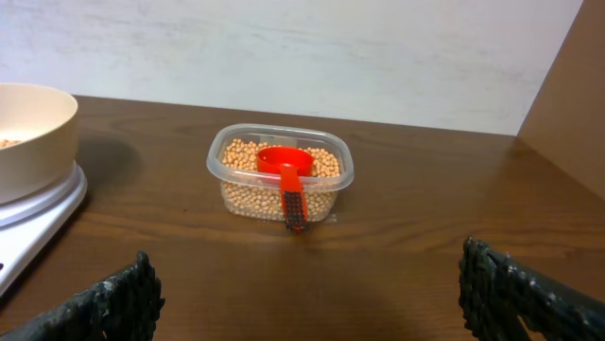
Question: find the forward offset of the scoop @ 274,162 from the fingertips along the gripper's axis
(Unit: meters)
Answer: 0.262

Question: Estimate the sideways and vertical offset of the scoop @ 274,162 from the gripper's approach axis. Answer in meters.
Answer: 0.031 to the left / 0.072 down

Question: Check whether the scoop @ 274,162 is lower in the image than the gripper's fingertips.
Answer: no

